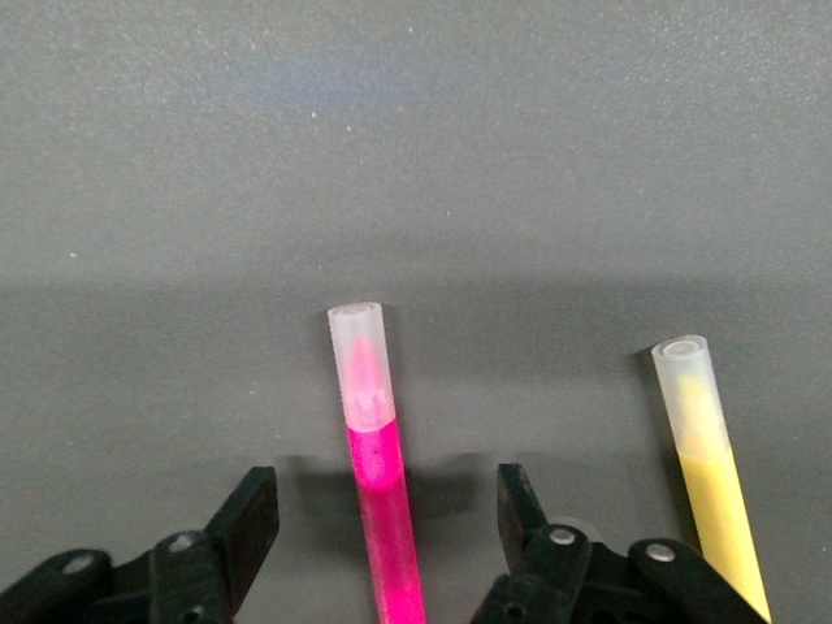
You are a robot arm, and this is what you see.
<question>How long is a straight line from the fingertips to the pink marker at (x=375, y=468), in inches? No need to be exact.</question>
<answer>It measures 1 inch.</answer>
